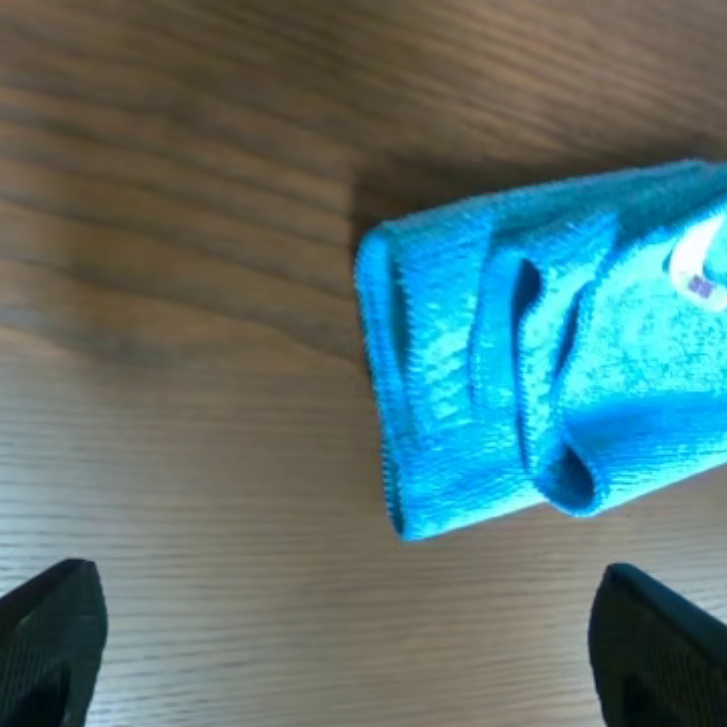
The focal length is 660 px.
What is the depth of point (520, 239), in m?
0.18
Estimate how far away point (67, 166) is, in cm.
17.4
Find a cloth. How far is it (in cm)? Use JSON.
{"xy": [576, 301], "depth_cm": 19.3}
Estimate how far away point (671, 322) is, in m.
0.21
